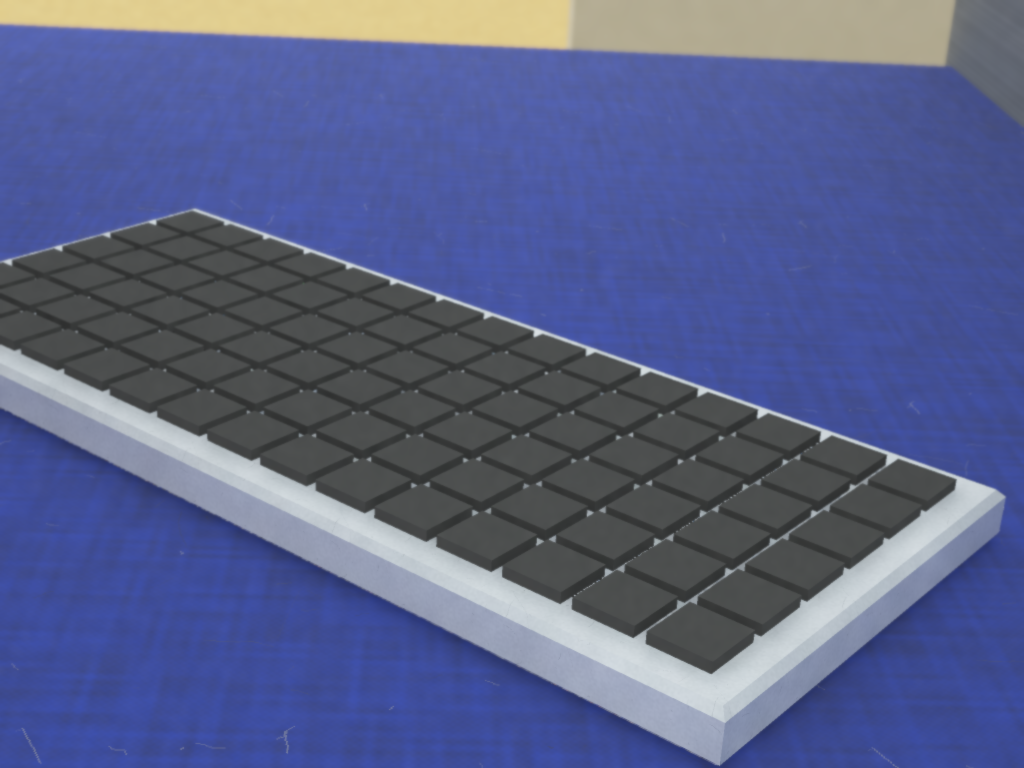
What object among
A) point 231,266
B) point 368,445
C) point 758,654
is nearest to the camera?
point 758,654

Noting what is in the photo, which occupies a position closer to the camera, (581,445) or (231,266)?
(581,445)

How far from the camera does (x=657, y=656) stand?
336 mm

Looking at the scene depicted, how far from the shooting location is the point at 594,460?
1.350ft

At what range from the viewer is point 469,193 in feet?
2.16

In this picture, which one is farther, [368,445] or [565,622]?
[368,445]

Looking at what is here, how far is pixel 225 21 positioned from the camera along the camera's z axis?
166.31 inches

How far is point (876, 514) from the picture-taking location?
391mm

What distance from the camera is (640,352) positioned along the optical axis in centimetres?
51.8

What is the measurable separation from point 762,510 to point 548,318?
6.51 inches

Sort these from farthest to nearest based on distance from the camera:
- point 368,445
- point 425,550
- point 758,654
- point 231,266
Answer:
point 231,266, point 368,445, point 425,550, point 758,654

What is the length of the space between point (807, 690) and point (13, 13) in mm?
4170

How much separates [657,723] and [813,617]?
0.148 feet

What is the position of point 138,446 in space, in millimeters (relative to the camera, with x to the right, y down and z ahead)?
(-94, 16, 418)

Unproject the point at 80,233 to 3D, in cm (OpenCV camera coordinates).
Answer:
(-15.3, -5.3, 59.1)

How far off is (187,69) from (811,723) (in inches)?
22.45

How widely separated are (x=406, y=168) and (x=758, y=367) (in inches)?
8.88

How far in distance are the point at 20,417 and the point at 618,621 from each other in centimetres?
19.3

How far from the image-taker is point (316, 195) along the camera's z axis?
2.117 ft

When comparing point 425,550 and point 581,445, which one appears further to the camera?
point 581,445

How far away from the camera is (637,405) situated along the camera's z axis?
0.44m

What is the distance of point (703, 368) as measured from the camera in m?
0.51

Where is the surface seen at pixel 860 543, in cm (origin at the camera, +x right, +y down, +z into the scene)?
(7.9, 3.6, 37.8)
